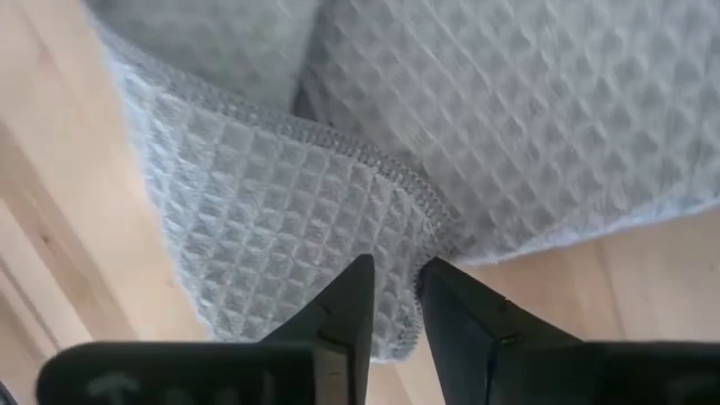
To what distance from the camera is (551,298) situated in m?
0.110

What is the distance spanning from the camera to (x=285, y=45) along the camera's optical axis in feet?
0.338

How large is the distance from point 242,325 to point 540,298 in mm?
97

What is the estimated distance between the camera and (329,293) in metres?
0.078

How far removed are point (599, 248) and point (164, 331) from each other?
190 mm

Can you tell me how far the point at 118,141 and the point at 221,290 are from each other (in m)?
0.080

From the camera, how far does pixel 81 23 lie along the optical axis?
134mm

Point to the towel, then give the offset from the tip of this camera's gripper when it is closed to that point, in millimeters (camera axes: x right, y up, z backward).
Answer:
[281,203], offset (-34, 19, 0)

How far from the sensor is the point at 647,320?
0.103 metres

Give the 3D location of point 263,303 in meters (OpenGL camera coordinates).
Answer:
(-0.032, -0.032, -0.121)

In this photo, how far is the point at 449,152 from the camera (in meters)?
0.101

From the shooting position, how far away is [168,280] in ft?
0.547

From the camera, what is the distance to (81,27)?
13.5cm

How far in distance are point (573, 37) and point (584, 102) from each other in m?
0.016

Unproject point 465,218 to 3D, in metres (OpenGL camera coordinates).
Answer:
(0.030, -0.004, -0.105)

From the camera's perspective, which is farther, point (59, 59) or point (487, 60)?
point (59, 59)

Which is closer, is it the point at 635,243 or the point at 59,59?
the point at 635,243

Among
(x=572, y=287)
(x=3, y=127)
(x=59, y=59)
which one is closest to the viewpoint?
(x=572, y=287)
